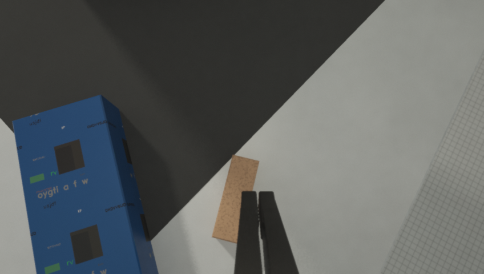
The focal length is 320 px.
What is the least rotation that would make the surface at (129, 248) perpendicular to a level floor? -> Around 90°
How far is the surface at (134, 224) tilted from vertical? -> Around 0°
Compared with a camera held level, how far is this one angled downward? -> Around 77°
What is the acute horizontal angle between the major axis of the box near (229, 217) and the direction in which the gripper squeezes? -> Around 77°
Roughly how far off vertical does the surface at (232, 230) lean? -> Around 90°
